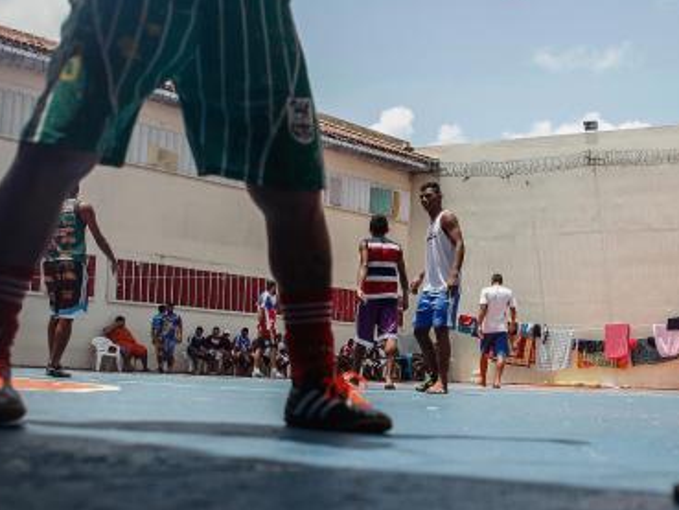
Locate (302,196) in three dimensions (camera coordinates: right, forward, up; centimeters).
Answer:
(-11, 364, 19)

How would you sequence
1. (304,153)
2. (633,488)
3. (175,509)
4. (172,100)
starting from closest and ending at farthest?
(175,509)
(633,488)
(304,153)
(172,100)

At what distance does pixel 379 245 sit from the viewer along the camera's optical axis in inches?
427

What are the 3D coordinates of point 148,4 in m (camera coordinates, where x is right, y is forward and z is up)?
(-0.56, 3.38, 0.74)

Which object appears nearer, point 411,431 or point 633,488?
point 633,488

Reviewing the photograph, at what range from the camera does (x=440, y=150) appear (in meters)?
29.3

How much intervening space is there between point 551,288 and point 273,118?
2342cm

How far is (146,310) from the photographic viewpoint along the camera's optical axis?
22.5m

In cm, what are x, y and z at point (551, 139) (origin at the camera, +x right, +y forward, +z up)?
(518, 2719, 284)

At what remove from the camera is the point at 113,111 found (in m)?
3.37

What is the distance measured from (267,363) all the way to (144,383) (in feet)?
43.4

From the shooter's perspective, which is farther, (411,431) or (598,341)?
(598,341)

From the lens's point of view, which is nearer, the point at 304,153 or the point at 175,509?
the point at 175,509

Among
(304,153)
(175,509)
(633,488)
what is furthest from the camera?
(304,153)

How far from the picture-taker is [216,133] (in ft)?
11.7

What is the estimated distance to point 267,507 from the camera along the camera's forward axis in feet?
5.82

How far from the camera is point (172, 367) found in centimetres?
2219

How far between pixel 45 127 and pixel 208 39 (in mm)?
582

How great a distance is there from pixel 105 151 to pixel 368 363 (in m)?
21.8

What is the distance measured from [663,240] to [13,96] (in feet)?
46.1

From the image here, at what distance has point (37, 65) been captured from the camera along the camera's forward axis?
21.2 meters

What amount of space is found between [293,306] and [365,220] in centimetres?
2398

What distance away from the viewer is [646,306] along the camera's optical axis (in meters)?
24.9
